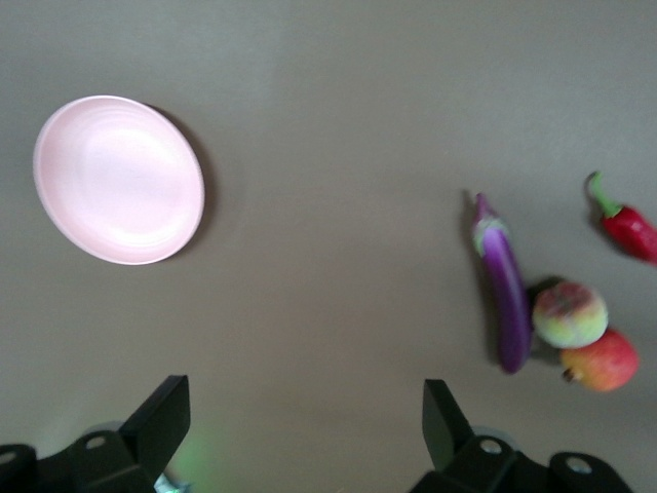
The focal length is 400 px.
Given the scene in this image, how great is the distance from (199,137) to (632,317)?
0.59 metres

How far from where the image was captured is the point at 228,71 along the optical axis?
0.44 meters

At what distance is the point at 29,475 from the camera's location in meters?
0.10

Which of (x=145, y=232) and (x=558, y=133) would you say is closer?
(x=558, y=133)

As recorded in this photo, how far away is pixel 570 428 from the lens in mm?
581

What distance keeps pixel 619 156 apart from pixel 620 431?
1.330 ft

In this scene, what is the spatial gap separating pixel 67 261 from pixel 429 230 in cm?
47.4

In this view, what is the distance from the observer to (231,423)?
60.4 centimetres

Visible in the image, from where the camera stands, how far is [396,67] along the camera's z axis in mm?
429

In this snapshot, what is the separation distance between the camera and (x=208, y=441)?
2.027ft

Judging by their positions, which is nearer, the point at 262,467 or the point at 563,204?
the point at 563,204

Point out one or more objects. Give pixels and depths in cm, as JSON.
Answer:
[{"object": "pink plate", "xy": [118, 180], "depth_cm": 47.8}]

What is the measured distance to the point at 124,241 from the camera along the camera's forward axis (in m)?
0.50

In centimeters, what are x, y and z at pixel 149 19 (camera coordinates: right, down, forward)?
(-19.6, -24.9, 42.3)

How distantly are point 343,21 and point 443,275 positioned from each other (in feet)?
1.04

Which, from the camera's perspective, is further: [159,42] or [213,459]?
[213,459]

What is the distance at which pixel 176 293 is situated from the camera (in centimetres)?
53.2

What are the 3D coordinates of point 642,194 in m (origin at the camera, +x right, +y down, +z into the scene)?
(0.365, -0.066, 0.464)
